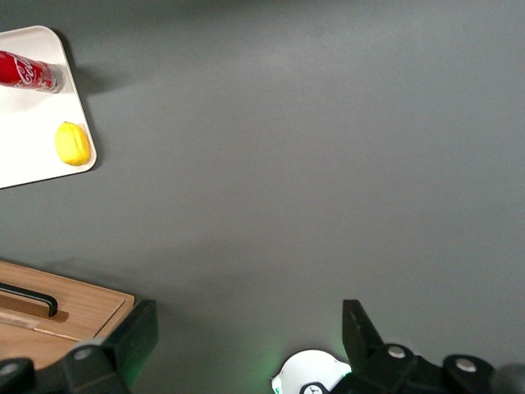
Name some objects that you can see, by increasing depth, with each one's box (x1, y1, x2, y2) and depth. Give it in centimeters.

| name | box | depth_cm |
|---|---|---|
| red soda can | [0, 51, 64, 93] | 49.5 |
| yellow lemon | [54, 121, 91, 166] | 58.6 |
| wooden drawer box | [0, 261, 135, 369] | 59.5 |
| white tray | [0, 26, 96, 188] | 61.1 |

